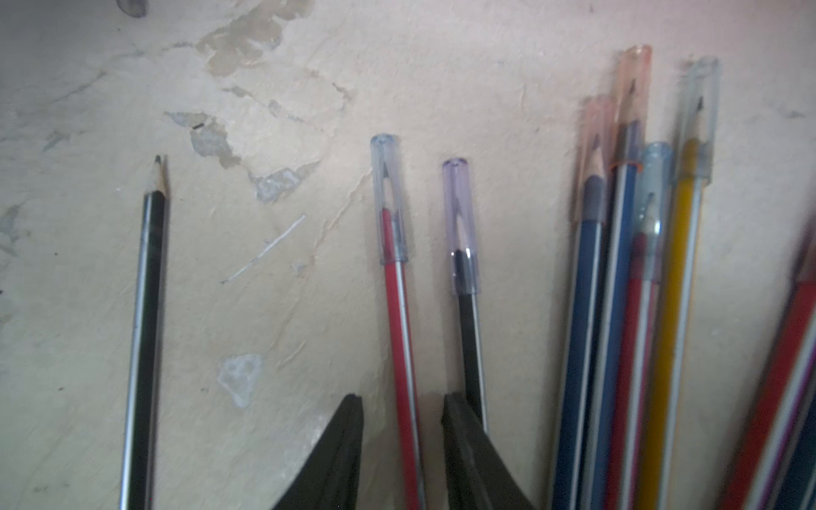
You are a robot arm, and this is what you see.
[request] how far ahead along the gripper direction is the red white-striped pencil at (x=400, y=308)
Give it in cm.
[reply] roughly 2.3cm
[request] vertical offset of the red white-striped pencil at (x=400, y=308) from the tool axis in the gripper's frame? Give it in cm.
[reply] up 2.4cm
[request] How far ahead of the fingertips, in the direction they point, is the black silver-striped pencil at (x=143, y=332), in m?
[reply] roughly 0.023m
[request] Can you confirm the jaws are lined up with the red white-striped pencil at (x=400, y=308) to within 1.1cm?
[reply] no
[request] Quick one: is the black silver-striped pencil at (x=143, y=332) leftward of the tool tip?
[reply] yes
